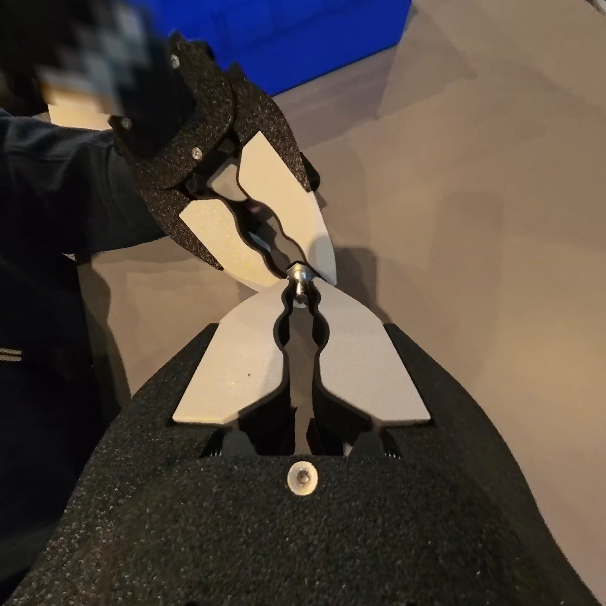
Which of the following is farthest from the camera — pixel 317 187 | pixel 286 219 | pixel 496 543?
pixel 317 187

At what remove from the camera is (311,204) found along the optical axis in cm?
14.0

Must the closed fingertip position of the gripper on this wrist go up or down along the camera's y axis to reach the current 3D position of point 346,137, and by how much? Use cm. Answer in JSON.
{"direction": "up", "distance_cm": 15.3}

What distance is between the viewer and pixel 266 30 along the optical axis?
0.220 meters

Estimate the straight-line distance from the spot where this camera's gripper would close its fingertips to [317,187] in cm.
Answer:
7.6

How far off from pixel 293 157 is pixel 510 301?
0.193 metres

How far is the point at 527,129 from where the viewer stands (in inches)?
9.19

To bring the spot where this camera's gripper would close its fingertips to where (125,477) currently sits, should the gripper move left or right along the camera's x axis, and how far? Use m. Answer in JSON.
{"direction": "left", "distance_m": 0.036}

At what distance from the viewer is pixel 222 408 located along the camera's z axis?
0.065m

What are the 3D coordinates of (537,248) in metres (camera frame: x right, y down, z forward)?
(0.190, -0.044, 0.206)

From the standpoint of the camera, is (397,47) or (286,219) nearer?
(286,219)

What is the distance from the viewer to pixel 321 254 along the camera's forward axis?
149 millimetres

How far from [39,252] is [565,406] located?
1.405 feet

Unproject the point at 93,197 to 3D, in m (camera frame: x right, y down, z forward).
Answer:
(-0.175, -0.089, 0.213)

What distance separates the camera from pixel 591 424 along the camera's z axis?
0.172 metres

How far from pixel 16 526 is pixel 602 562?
0.335 m

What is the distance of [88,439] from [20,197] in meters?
0.202

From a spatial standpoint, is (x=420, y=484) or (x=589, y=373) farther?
(x=589, y=373)

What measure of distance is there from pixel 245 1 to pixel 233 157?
158 mm

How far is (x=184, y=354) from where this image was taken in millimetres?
81

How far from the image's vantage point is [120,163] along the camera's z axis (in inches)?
7.93

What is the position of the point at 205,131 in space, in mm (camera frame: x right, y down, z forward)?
(-51, -90, 134)

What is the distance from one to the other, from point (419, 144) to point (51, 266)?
0.353m

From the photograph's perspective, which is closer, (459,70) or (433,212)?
(433,212)

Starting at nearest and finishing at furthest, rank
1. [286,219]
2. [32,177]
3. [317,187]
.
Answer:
1. [286,219]
2. [317,187]
3. [32,177]

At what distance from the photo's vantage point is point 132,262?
0.241 meters

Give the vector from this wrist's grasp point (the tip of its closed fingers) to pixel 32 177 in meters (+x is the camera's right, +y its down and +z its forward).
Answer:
(-0.217, -0.090, 0.061)
